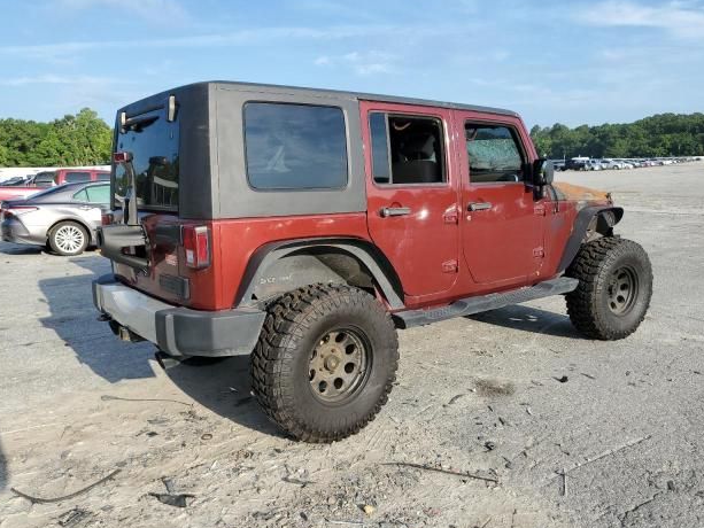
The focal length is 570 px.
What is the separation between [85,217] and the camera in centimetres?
1126

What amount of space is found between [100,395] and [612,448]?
3.42 metres

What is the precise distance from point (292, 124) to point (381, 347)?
1446 mm

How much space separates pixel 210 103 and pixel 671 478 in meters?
3.10

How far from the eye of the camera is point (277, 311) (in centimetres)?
323

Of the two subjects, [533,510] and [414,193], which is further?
[414,193]

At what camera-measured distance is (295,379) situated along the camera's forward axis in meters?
3.17

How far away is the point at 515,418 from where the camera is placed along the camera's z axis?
3677 mm

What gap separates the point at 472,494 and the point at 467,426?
0.75 m

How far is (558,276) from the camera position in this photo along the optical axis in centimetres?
510

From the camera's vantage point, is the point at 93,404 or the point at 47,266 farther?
the point at 47,266

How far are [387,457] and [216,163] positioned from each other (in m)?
1.88

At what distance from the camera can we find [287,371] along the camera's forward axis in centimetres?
313

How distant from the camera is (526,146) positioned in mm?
4890

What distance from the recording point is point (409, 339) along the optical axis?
17.9 feet

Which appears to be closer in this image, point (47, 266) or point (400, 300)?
point (400, 300)

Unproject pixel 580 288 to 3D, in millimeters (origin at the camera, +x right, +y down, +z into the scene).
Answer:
(2012, 217, 5056)

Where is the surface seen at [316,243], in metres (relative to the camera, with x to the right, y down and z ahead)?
(-0.21, -0.12, 3.44)

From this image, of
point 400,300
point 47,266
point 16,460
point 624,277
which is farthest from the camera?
point 47,266

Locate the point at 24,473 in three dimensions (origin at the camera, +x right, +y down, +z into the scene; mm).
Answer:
(-1763, 1129, 3075)

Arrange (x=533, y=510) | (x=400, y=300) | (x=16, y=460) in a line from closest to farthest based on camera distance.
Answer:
(x=533, y=510) < (x=16, y=460) < (x=400, y=300)

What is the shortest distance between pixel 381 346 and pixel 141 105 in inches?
87.7

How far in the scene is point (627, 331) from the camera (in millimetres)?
5249
